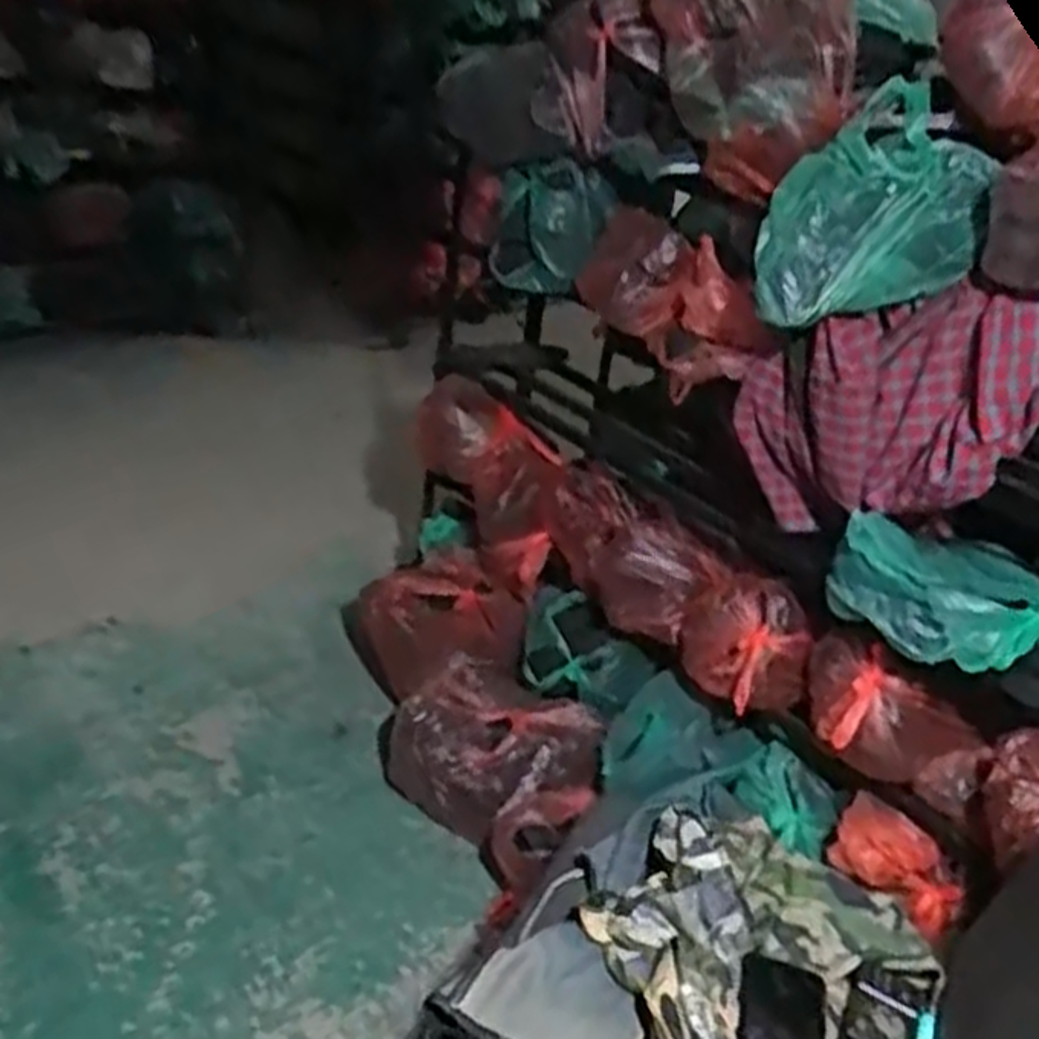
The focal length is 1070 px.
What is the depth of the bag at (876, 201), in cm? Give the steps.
Edges: (769, 323), (965, 144)
Actual span ~ 31.2 cm
Apparent span = sqrt((965 - 769)**2 + (323 - 144)**2) = 265 px
Distance = focal length * actual span / apparent span = 1070 * 31.2 / 265 = 126.0 cm
